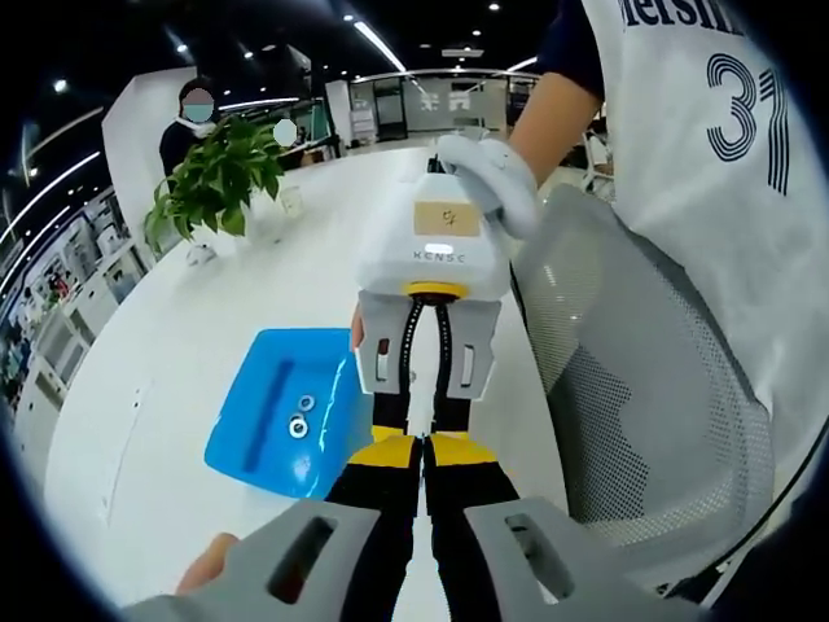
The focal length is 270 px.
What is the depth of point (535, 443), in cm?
21.0
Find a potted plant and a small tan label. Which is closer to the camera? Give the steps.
Potted plant: at (235, 165), depth ≈ 41.3 cm
Small tan label: at (435, 217), depth ≈ 10.3 cm
Depths: 10.3 < 41.3
Closer: small tan label
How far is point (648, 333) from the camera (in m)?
0.201
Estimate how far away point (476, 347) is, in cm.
16.1
